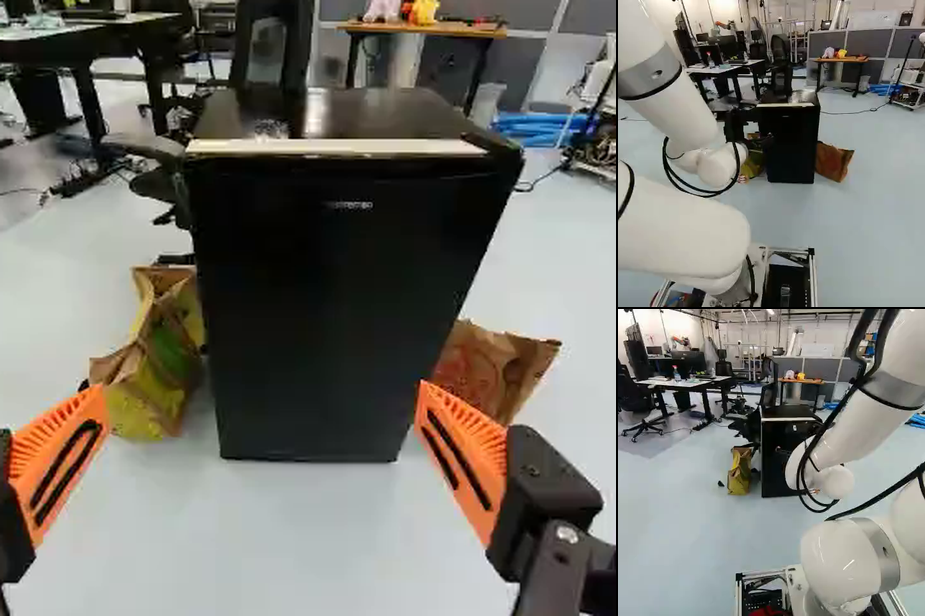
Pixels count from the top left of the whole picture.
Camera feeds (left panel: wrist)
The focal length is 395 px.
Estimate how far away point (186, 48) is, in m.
2.69
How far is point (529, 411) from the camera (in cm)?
112.9
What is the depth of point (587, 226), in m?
1.93
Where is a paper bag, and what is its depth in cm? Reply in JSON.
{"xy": [155, 373], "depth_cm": 104.2}
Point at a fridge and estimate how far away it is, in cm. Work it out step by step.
Position in the image: (349, 310)
Edge pixels: (199, 276), (474, 276)
Size in pixels = 474 - 199 = 275 px
Physical size ≈ 44.4 cm
Depth = focal length * physical size / size in pixels = 395 * 44.4 / 275 = 63.8 cm
